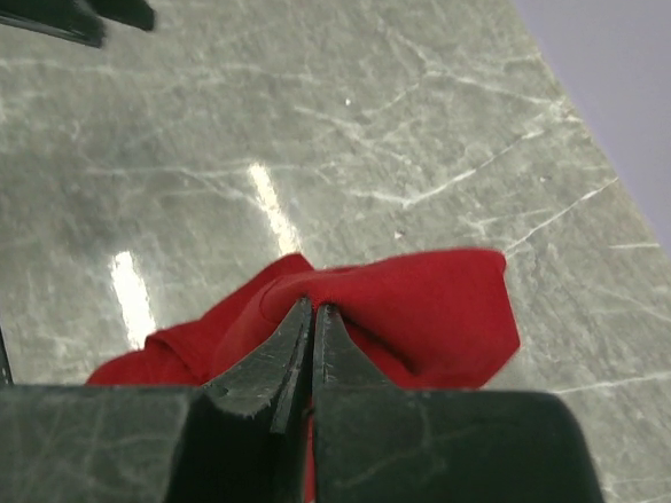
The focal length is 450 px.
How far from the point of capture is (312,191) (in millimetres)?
510

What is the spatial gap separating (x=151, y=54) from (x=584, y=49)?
52.3cm

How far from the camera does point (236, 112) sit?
530 mm

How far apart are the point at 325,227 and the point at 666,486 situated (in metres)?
0.44

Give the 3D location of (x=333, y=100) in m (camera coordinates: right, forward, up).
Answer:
(-0.003, 0.547, 0.183)

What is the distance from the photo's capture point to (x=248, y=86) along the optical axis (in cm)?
54.2

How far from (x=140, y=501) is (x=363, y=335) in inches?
5.09

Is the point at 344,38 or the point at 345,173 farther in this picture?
the point at 344,38

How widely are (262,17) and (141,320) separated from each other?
0.40m

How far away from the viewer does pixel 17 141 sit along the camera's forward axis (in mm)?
497

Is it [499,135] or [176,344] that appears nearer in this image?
[176,344]

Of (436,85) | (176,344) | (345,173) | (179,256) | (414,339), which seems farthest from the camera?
(436,85)

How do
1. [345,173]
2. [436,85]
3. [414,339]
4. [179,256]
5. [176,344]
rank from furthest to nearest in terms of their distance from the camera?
1. [436,85]
2. [345,173]
3. [179,256]
4. [176,344]
5. [414,339]

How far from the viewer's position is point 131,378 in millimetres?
401

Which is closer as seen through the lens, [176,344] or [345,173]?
[176,344]

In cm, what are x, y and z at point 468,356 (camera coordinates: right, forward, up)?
(5.5, 18.6, -4.4)

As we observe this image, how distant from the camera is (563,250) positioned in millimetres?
519

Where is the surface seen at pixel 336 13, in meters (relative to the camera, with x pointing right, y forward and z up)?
(0.001, 0.584, 0.310)

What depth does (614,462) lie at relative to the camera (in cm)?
45.7

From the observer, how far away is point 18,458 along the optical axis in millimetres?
31

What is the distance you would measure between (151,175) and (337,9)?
1.059 ft

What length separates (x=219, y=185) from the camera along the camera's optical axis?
50.3 centimetres

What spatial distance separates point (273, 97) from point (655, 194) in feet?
1.51
